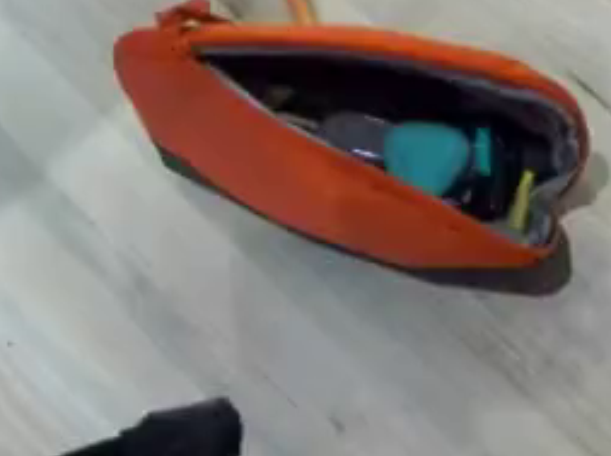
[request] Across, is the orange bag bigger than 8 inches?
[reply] Nope.
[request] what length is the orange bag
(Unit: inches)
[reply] Roughly 8.5 inches.
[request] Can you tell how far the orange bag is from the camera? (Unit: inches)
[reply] Roughly 14.9 inches.
